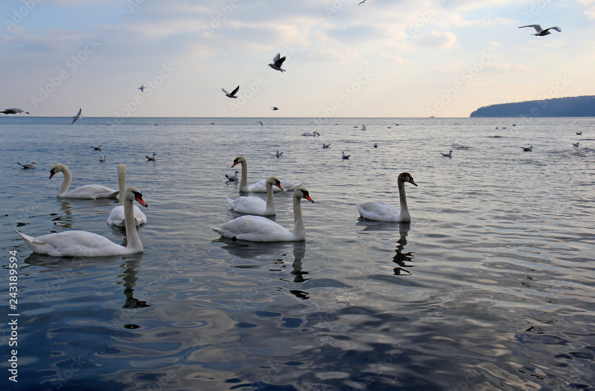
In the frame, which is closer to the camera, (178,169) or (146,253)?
(146,253)

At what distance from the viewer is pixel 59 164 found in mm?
12766

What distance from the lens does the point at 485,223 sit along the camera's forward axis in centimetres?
913

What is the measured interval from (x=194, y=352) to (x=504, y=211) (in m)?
8.89

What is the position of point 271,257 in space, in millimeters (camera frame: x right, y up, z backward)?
(-435, -1035, -7023)

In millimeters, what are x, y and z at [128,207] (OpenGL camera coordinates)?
(-2823, -204, -6992)

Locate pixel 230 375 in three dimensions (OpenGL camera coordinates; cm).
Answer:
(-58, -156, -363)

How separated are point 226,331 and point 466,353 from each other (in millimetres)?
2404

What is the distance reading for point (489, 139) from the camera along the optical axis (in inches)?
1827

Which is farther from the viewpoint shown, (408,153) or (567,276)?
(408,153)

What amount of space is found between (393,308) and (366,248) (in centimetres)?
256

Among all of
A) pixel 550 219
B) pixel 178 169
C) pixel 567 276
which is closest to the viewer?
pixel 567 276

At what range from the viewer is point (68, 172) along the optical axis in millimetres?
12398

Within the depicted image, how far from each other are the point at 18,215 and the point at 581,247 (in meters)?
11.7

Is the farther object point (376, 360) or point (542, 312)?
point (542, 312)

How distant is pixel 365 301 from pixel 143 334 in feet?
8.47

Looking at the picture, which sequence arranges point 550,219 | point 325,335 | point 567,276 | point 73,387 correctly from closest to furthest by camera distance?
point 73,387, point 325,335, point 567,276, point 550,219

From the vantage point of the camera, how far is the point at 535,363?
3.86 metres

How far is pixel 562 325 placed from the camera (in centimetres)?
456

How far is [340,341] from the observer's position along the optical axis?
13.7 ft

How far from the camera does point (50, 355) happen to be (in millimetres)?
3896

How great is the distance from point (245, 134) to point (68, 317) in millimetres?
59122

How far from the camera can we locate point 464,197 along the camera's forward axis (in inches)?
483
